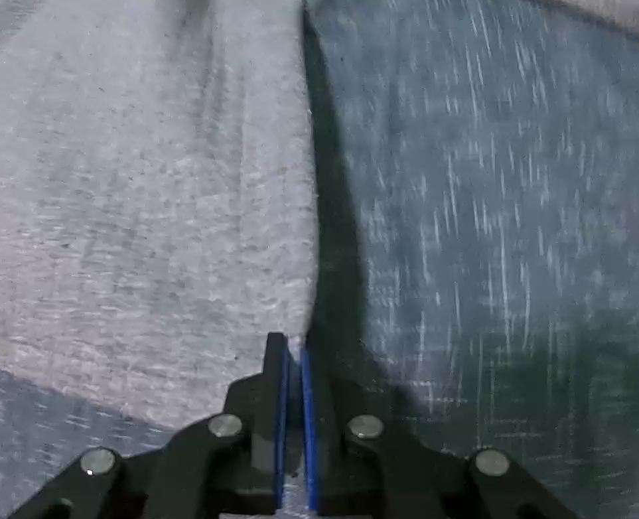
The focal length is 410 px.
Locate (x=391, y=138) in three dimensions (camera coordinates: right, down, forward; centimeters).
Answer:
(3.1, -5.1, 16.6)

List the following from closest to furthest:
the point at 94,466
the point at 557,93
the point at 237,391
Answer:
the point at 94,466
the point at 237,391
the point at 557,93

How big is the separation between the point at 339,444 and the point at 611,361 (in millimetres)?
110

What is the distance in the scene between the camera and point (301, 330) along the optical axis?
0.136 metres

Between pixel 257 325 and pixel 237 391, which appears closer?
pixel 237 391

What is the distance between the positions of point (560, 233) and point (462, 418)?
0.249ft

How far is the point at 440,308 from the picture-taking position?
0.456 feet

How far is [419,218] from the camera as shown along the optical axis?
0.498 ft

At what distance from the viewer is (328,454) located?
0.080m

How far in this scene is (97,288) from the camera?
16.1 cm

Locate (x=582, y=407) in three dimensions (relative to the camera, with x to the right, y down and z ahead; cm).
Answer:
(9.7, 5.4, 12.0)

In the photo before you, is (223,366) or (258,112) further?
(258,112)

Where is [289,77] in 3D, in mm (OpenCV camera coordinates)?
(-13, -83, 174)

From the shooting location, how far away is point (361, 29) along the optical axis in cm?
19.3

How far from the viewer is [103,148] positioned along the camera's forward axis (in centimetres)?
18.4

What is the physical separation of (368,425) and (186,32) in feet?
0.716

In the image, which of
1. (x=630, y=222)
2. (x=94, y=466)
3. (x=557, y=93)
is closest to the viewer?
(x=94, y=466)

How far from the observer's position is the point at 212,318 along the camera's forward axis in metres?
0.148

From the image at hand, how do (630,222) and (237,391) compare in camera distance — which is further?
(630,222)

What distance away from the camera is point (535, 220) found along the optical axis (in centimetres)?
13.9

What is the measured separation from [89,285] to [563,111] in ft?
0.738

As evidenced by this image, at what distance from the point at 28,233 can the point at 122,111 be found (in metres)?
0.083
